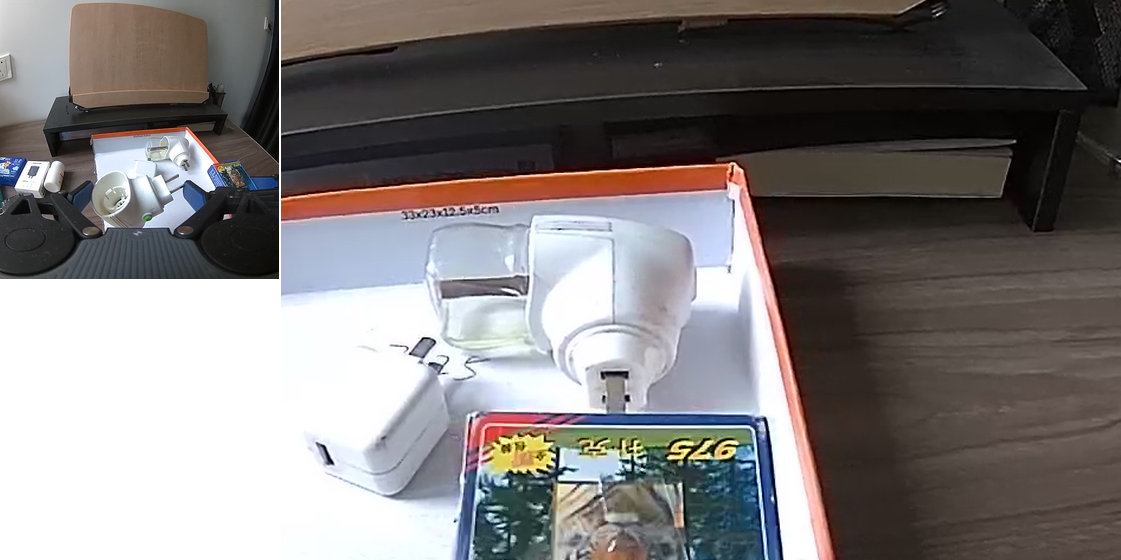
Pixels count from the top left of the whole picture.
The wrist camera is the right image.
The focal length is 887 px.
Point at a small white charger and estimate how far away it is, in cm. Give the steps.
Position in the image: (378, 432)
Edge pixels: (304, 434), (448, 405)
Apparent size = sqrt((448 - 304)^2 + (434 - 405)^2) = 147 px
True size: about 4.9 cm
Distance from the camera = focal length * true size / apparent size = 887 * 4.9 / 147 = 29.6 cm
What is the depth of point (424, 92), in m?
0.34
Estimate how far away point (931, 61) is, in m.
0.34
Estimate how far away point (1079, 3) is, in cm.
42.9
